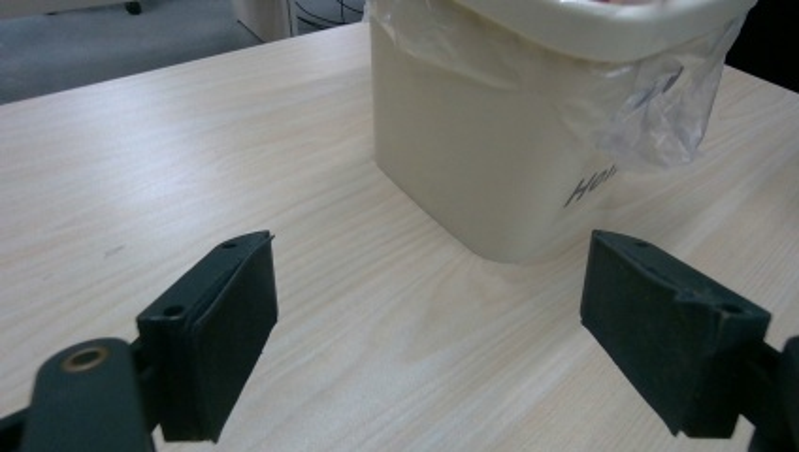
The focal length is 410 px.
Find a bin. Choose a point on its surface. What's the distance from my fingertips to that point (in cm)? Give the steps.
Where the fingertips would meet: pixel (436, 249), depth ≈ 11.2 cm
Bin: pixel (541, 95), depth ≈ 16.3 cm
Ahead = object depth - fingertip depth = 16.3 - 11.2 = 5.1 cm
Right of the fingertips ≈ 4.7 cm
Down from the fingertips ≈ -5.9 cm
Distance = √(ahead² + right² + down²) = √(5.1² + 4.7² + (-5.9)²) = 9.1 cm
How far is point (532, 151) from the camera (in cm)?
18.4
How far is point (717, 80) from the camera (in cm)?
20.9
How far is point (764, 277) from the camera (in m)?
0.254
